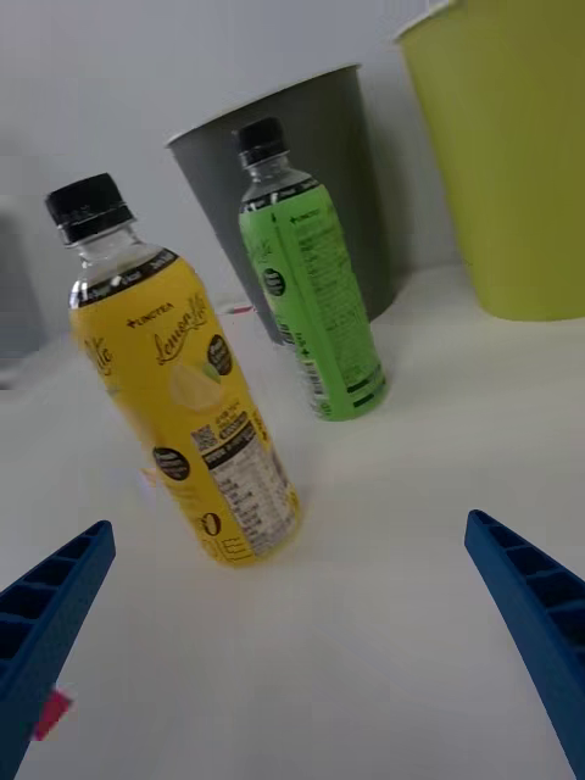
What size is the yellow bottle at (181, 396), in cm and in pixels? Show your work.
True size: about 20.1 cm
Edge pixels: (75, 182), (262, 557)
Size in pixels = sqrt((262 - 75)^2 + (557 - 182)^2) = 419 px
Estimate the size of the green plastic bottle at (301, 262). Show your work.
True size: about 20.3 cm
Edge pixels: (255, 123), (353, 416)
Size in pixels = sqrt((353 - 255)^2 + (416 - 123)^2) = 309 px
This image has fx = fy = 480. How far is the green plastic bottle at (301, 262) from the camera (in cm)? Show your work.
Depth = focal length * true size / size in pixels = 480 * 20.3 / 309 = 31.5 cm
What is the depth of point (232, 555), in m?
0.26
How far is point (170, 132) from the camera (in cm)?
64.3
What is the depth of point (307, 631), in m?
0.22
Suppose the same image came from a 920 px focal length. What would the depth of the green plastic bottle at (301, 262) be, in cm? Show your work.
Depth = focal length * true size / size in pixels = 920 * 20.3 / 309 = 60.4 cm
